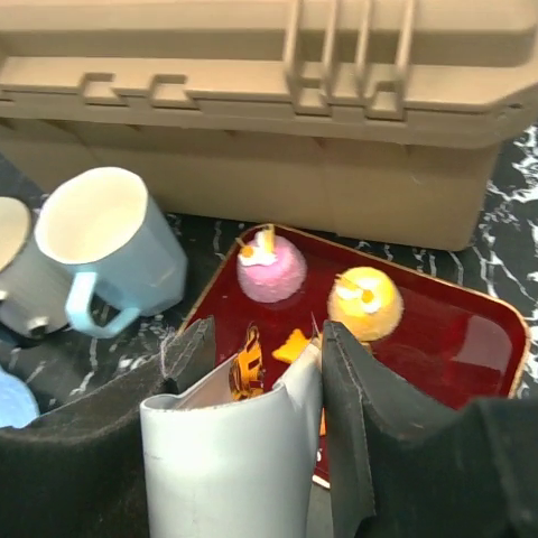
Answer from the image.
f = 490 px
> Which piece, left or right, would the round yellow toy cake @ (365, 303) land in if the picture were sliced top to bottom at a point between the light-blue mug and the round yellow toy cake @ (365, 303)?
Right.
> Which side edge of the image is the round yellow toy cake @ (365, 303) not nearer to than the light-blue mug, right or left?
Left.
